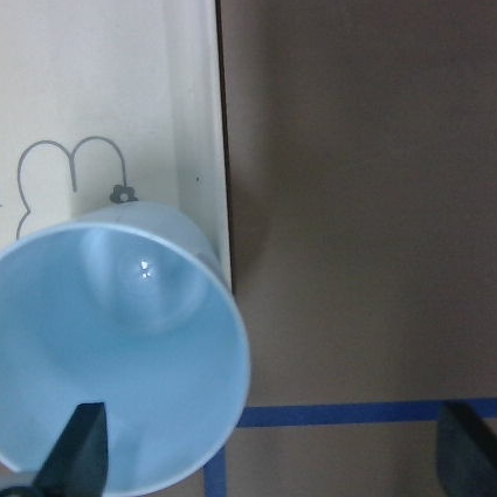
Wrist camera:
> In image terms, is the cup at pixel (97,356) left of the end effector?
Yes.
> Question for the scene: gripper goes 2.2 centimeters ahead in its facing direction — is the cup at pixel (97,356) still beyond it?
Yes.
